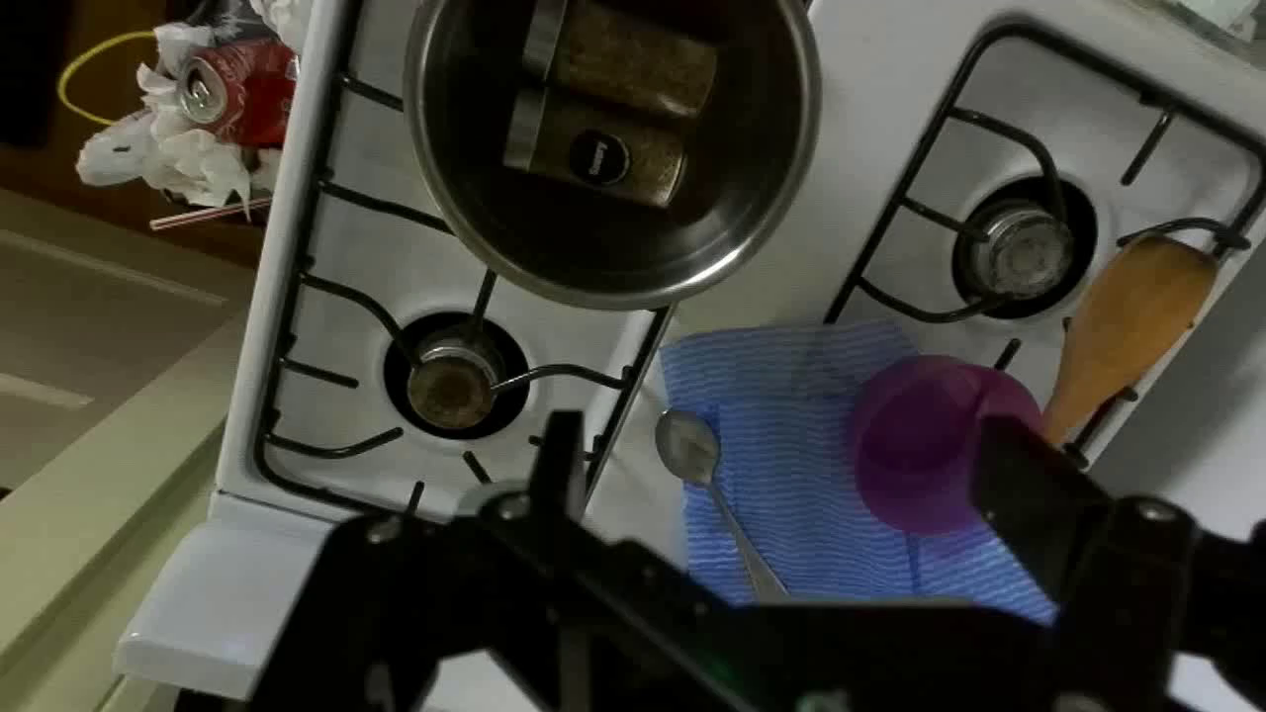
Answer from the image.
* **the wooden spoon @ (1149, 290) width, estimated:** 2.3in
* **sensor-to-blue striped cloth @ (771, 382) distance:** 19.3in
